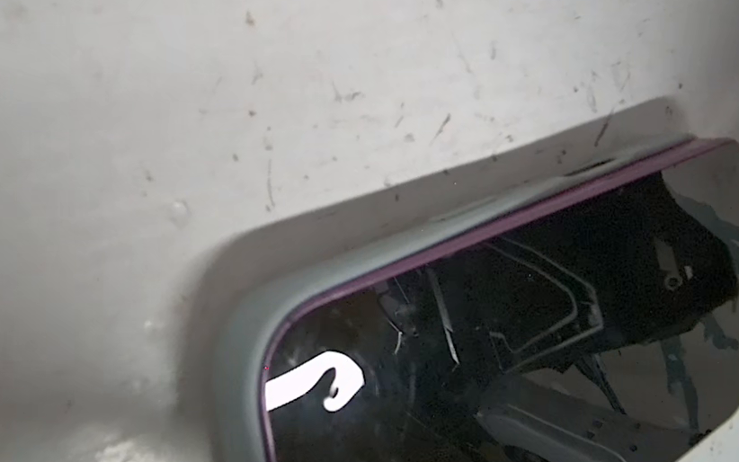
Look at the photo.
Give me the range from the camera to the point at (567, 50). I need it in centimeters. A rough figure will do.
14 cm
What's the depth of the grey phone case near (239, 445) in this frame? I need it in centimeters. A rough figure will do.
9 cm
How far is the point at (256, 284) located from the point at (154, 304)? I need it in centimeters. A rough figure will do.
2 cm
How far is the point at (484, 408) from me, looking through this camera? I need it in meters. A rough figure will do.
0.12 m
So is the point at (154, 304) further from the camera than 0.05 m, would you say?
yep
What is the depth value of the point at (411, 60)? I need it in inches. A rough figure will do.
4 in
